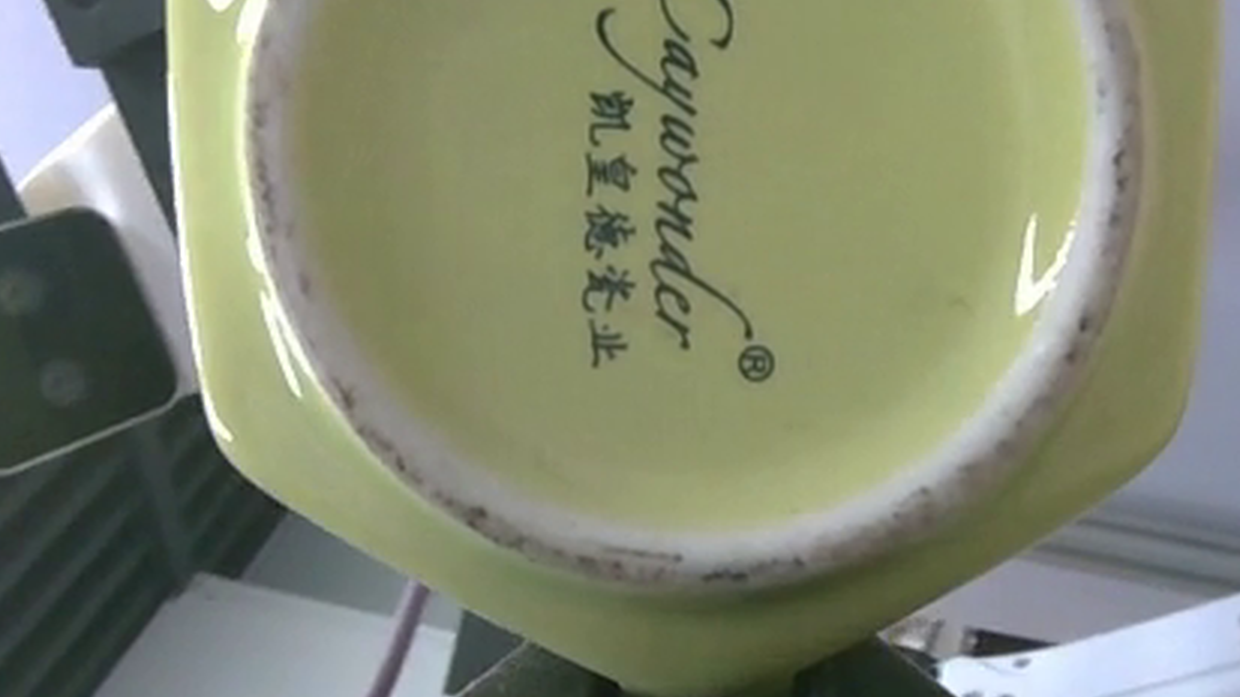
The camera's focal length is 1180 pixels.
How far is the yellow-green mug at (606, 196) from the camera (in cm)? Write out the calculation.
Actual size ≈ 6.7 cm
Endpoints: (178, 196), (1205, 196)
Size in pixels = 1205 − 178 = 1027 px
Distance from the camera = focal length × actual size ÷ size in pixels = 1180 × 6.7 ÷ 1027 = 7.7 cm
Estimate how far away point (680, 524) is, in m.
0.072
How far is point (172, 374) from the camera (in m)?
0.239
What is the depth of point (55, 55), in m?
0.679
